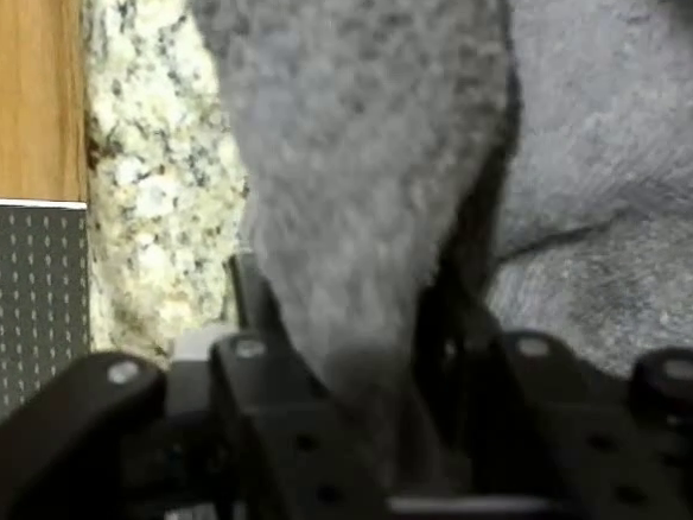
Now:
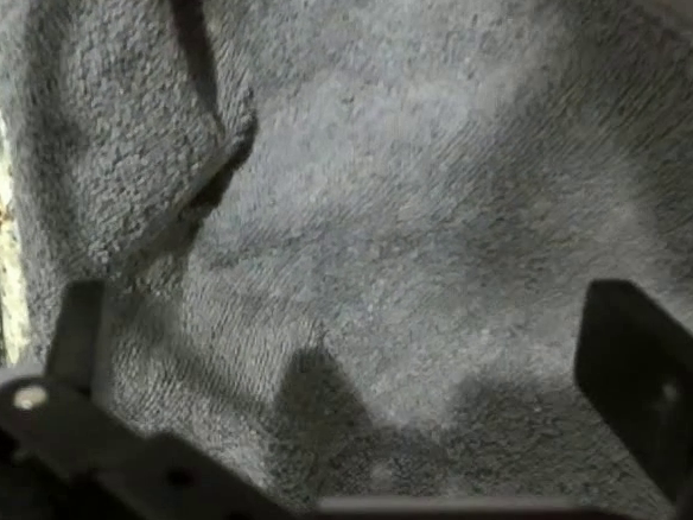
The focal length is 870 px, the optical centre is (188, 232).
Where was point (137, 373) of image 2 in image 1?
hidden
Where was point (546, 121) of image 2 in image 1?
out of view
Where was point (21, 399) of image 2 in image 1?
on the gripper
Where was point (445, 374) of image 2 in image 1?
out of view
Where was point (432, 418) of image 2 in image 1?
out of view
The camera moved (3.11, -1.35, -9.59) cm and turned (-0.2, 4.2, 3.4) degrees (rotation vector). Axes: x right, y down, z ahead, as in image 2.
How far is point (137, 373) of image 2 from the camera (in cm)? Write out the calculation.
Same point in image 1: hidden, so can't triangulate
Depth ≈ 30.3 cm
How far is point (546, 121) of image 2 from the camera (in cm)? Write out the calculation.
Same point in image 1: out of view, so can't triangulate
Depth ≈ 28.8 cm
